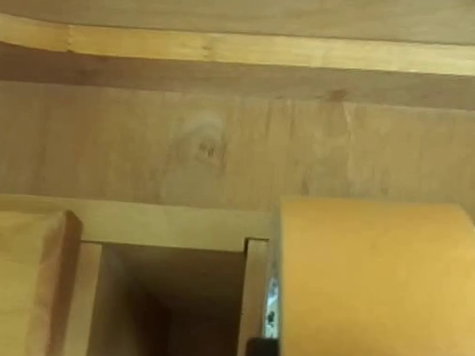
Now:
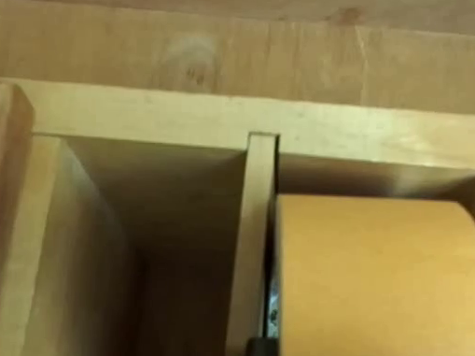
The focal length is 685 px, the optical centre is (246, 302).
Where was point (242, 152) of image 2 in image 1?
[241, 252]
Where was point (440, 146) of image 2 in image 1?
hidden
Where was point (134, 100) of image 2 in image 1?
[157, 213]
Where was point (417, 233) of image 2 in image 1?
moved
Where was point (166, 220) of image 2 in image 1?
[183, 289]
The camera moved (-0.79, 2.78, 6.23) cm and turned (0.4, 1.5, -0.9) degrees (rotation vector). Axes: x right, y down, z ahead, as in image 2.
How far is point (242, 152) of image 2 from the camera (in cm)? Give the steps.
Same point in image 1: (241, 252)
Lens distortion: small
With the camera's turn undone = (241, 252) rotated by (-0.4, -1.5, 0.9) degrees = (224, 257)
Disparity in y = 257 - 152 = 105 px
Pixels from centre = 257 - 302 = -45 px
Depth = (focal length * move down - pixels from centre * move ahead) / disparity = (685 * 2.78 - (-45) * 6.23) / 105 = (1904.3 - (-280.35)) / 105 = 2184.65 / 105 = 20.8 cm
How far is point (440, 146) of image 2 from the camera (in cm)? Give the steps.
Same point in image 1: hidden, so can't triangulate
Estimated depth: about 20.3 cm
